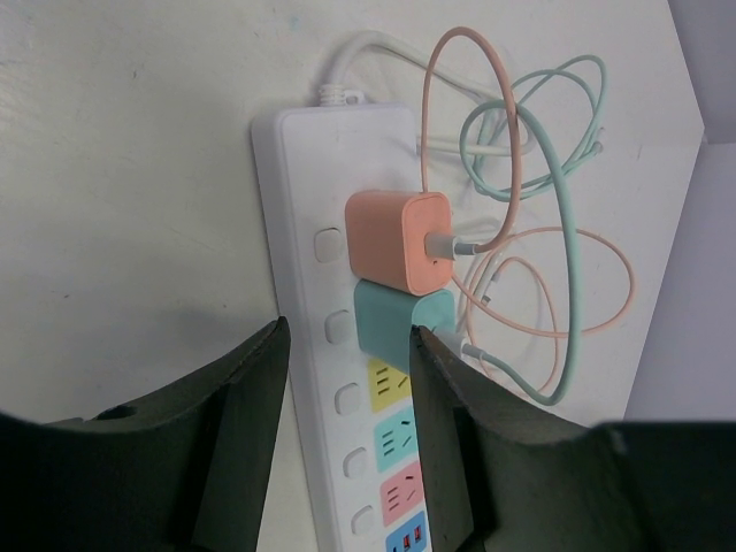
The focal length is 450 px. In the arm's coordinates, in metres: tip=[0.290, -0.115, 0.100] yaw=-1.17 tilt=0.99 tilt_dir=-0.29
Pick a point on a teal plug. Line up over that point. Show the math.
Teal plug: at (386, 313)
Where the gripper would land: (223, 291)
Error right in the picture ~ 0.050 m
Error up in the picture ~ -0.008 m
Picture right, in the arm's axes = (cos(yaw), sin(yaw)) = (cos(-1.17), sin(-1.17)) = (0.390, -0.921)
Picture up, in the arm's axes = (-sin(yaw), cos(yaw)) = (0.921, 0.390)
Move = error right * picture right + error up * picture up = 0.050 * (0.390, -0.921) + (-0.008) * (0.921, 0.390) = (0.012, -0.049) m
Goal = tip + move = (0.290, -0.115) + (0.012, -0.049) = (0.302, -0.164) m
Length of the move = sqrt(0.012**2 + (-0.049)**2) = 0.050 m
Lined up already (within 0.02 m)? 0.050 >= 0.02, so no
